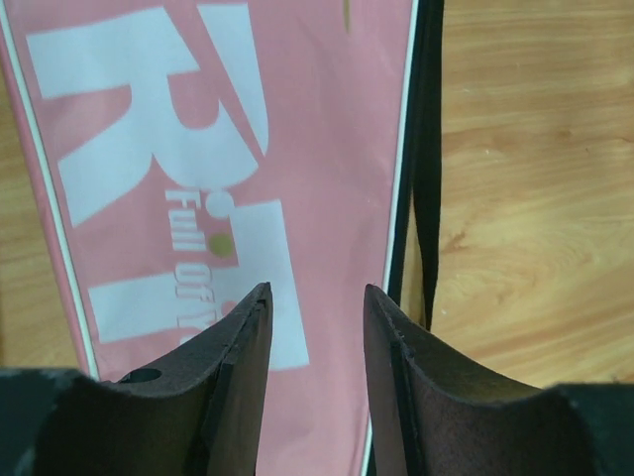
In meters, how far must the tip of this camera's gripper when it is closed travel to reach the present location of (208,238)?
0.10

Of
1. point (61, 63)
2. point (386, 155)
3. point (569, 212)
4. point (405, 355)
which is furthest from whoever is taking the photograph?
point (569, 212)

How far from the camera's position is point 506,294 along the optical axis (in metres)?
0.29

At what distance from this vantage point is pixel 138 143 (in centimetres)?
21.8

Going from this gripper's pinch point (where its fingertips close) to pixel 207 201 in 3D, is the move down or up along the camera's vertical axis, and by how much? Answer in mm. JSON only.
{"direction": "up", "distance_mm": 38}

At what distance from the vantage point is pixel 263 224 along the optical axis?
236 millimetres

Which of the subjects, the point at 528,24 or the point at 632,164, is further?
the point at 632,164

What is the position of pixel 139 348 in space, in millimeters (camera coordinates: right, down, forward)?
(-95, 59, 227)

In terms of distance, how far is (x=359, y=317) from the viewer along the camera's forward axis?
0.25 m

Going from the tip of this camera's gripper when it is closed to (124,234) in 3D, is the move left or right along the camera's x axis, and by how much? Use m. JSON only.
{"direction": "left", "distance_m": 0.099}

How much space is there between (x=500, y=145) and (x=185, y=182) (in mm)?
196

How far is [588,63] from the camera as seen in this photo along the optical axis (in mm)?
287

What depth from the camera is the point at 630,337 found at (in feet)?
1.05

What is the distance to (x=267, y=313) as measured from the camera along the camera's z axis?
0.12 meters

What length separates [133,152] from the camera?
0.22 m

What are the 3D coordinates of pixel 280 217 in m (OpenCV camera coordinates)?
(-0.020, -0.011, 0.236)

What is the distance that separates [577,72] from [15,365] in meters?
0.38

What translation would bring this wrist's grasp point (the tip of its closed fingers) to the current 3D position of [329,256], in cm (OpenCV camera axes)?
(0.7, -0.8, 9.2)

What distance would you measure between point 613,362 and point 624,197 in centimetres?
12.4

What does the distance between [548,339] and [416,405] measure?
28.0 centimetres

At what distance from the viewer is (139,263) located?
0.22 metres

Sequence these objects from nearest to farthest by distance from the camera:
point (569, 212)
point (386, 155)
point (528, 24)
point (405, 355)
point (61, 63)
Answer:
point (405, 355), point (61, 63), point (386, 155), point (528, 24), point (569, 212)

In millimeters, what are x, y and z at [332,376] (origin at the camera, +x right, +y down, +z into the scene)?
(9, 81, 249)

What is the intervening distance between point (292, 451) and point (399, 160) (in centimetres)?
18.4

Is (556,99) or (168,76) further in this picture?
(556,99)

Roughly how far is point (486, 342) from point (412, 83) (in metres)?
0.17

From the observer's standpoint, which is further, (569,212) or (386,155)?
(569,212)
